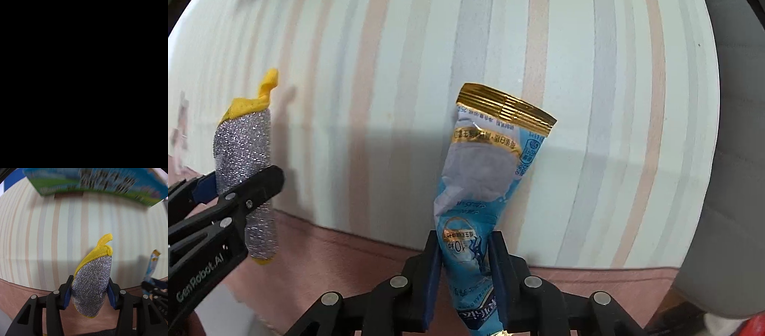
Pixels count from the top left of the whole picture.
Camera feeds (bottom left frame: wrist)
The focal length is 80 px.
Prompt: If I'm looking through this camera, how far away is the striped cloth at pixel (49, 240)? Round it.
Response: 18 cm

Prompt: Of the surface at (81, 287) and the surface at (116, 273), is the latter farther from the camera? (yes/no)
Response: Yes

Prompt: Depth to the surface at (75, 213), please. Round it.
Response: 18 cm

